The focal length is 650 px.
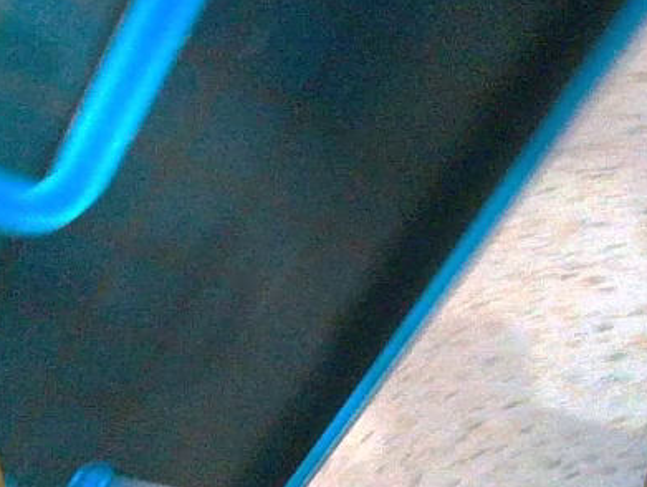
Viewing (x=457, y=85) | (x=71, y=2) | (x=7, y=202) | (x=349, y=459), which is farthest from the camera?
(x=349, y=459)

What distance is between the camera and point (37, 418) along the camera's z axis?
0.269 meters

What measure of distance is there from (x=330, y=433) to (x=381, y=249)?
9.3cm

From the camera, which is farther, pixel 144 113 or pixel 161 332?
pixel 161 332

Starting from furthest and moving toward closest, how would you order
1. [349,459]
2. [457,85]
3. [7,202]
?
[349,459] > [457,85] > [7,202]

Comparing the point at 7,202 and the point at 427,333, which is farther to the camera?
the point at 427,333

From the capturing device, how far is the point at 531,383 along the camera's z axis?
0.226 metres

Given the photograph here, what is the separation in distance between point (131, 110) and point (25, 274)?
0.074 metres

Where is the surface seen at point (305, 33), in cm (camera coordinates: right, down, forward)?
(-0.7, -7.4, 22.8)

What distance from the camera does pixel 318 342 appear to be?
0.302 metres

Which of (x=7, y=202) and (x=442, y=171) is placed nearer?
(x=7, y=202)

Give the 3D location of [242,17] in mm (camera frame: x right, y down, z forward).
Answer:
(-28, -76, 218)

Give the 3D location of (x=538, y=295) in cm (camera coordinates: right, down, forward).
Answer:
(7.8, 1.9, 23.6)

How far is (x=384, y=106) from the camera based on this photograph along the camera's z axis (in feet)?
0.831

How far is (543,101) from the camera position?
27.4 cm

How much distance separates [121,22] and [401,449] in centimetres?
19.2

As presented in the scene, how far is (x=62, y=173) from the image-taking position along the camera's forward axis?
22.2 cm

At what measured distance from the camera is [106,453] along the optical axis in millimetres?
291

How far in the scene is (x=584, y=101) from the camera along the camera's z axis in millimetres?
254

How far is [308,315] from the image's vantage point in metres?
0.292

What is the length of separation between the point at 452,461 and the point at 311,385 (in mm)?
92

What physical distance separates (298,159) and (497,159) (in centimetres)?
9.1

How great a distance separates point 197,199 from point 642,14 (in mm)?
182
